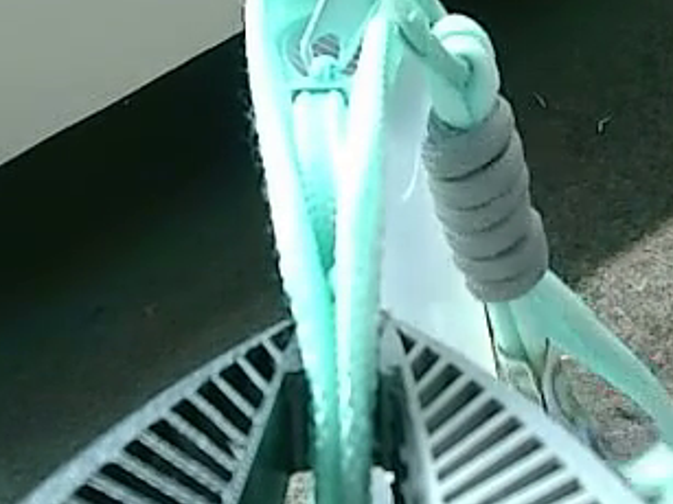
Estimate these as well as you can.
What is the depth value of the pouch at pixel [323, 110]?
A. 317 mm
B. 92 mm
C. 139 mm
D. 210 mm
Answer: C. 139 mm
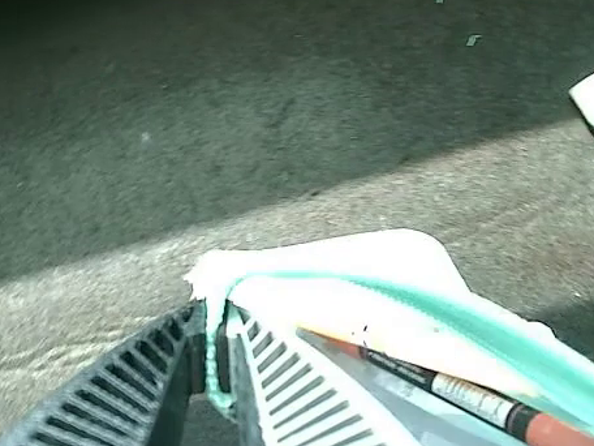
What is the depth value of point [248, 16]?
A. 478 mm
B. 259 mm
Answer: B. 259 mm
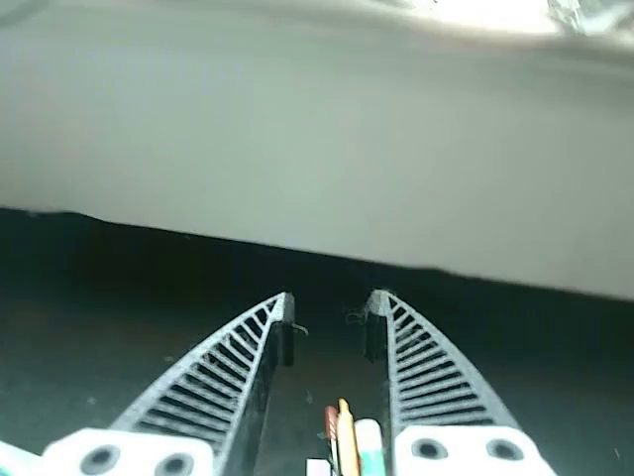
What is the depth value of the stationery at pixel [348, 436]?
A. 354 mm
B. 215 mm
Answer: A. 354 mm
